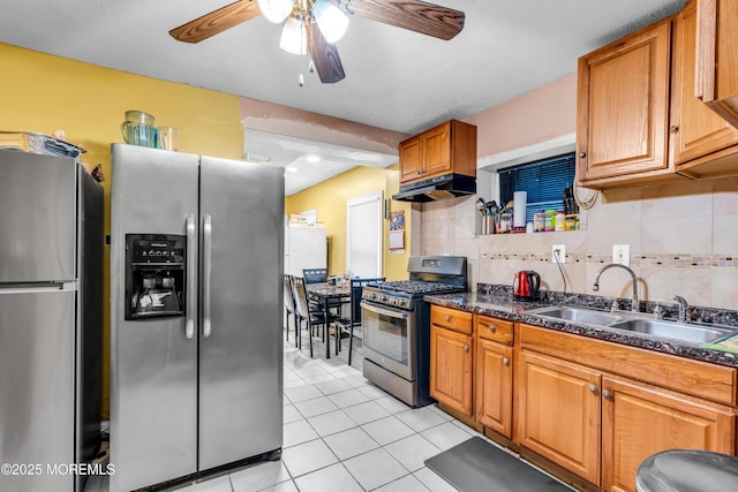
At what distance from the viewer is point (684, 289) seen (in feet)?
5.99

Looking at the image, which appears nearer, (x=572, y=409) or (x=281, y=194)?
(x=572, y=409)

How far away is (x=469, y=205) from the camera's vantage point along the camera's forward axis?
10.3ft

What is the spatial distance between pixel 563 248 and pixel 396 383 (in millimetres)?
1641

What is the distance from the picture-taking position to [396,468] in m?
1.97

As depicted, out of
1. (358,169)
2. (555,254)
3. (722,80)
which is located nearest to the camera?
(722,80)

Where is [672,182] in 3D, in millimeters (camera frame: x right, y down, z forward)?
(1658, -346, 1862)

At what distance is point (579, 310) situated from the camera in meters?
2.17

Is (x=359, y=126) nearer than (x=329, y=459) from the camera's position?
No

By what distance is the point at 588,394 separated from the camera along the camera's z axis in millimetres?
1666

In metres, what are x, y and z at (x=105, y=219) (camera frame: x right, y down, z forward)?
(-1.79, -0.18, 2.32)

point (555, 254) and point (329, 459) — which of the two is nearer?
point (329, 459)

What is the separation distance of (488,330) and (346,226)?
11.6 ft

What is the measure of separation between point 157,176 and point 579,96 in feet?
7.97

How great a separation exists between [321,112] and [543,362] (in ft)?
8.46

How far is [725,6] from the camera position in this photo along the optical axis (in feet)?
3.26

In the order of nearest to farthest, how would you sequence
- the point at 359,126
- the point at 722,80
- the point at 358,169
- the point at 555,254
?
the point at 722,80
the point at 555,254
the point at 359,126
the point at 358,169

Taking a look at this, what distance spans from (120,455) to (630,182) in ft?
9.99

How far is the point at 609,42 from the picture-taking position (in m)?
1.98

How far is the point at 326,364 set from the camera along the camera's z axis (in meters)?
3.70

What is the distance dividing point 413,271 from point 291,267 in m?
2.91

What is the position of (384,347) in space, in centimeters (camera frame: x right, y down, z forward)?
(13, 87, 293)

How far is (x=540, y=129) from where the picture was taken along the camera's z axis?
2.55m
